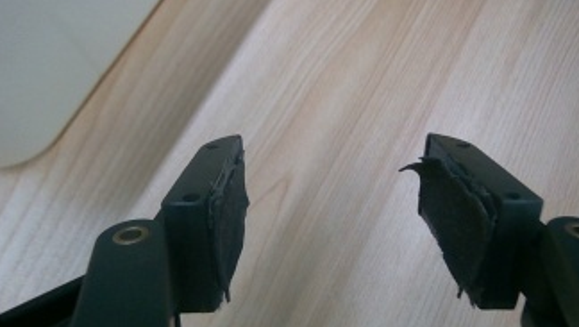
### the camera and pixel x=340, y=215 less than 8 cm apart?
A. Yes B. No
B. No

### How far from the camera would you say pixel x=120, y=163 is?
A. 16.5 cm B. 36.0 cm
A. 16.5 cm

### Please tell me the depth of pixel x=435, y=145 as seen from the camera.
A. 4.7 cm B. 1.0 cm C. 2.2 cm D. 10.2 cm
D. 10.2 cm

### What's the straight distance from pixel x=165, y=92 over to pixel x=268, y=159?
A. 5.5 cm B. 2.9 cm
A. 5.5 cm

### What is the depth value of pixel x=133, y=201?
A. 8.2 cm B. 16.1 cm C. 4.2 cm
B. 16.1 cm

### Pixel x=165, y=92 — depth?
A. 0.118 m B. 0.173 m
B. 0.173 m

